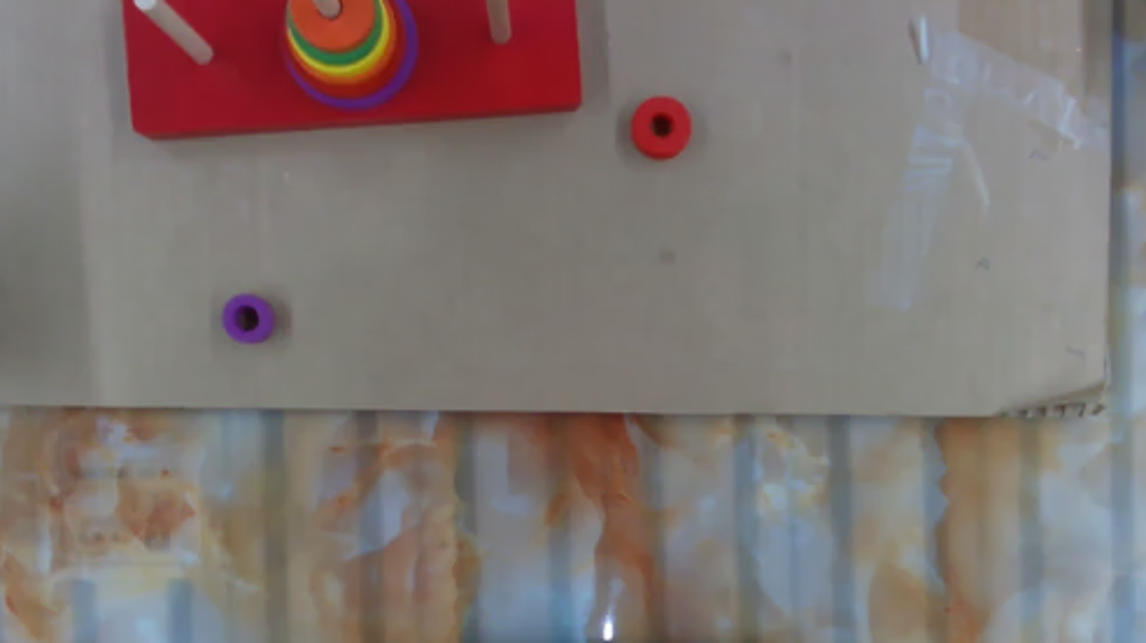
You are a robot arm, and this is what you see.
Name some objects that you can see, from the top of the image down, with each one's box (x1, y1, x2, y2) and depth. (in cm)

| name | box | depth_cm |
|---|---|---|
| red ring | [631, 96, 692, 161] | 43.5 |
| purple ring | [224, 294, 277, 345] | 43.9 |

